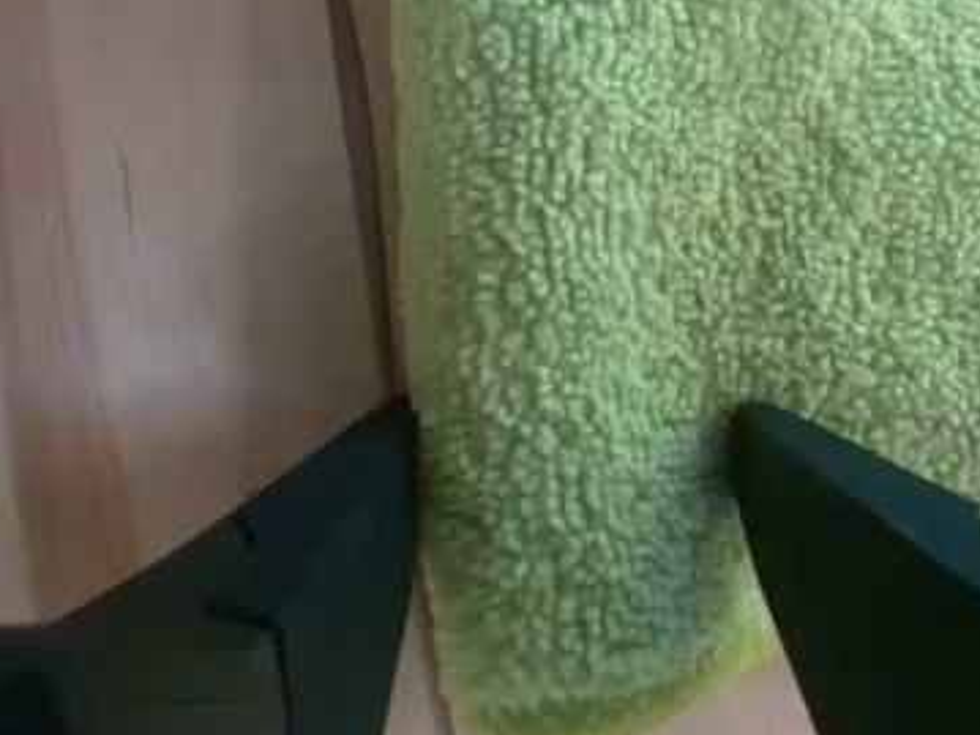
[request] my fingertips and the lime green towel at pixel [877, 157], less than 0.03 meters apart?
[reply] no
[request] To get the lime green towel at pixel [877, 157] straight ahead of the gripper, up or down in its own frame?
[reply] up
